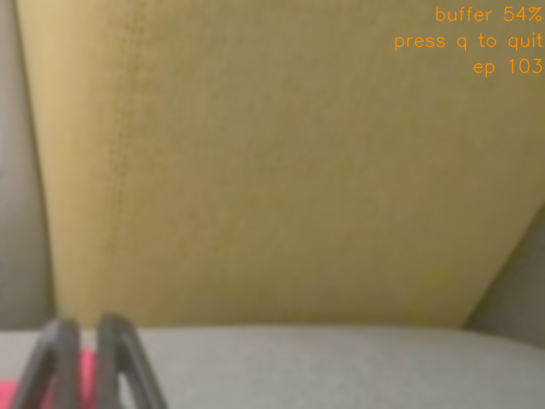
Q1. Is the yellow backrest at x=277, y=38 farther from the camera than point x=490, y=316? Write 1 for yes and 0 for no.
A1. 0

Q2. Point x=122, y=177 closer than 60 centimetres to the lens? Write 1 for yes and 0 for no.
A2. 1

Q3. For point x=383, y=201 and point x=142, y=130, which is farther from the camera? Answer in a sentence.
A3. Looking at point x=383, y=201 and point x=142, y=130, the one further back is point x=383, y=201.

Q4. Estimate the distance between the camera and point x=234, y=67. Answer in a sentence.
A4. Measured from the camera, point x=234, y=67 is 30.7 centimetres away.

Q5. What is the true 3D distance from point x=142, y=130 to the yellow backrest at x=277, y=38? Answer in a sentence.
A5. Point x=142, y=130 and the yellow backrest at x=277, y=38 are 7.7 centimetres apart.

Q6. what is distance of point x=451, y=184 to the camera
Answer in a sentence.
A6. Point x=451, y=184 appears at a camera distance of 39.3 centimetres.

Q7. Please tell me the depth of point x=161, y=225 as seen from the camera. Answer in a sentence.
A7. In camera coordinates, point x=161, y=225 has a depth of 34.9 centimetres.

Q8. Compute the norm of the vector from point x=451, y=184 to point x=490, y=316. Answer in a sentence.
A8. The real-world distance between point x=451, y=184 and point x=490, y=316 is approximately 14.9 centimetres.

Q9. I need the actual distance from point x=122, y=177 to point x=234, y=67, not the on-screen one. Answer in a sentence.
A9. distance from point x=122, y=177 to point x=234, y=67 is roughly 8.3 centimetres

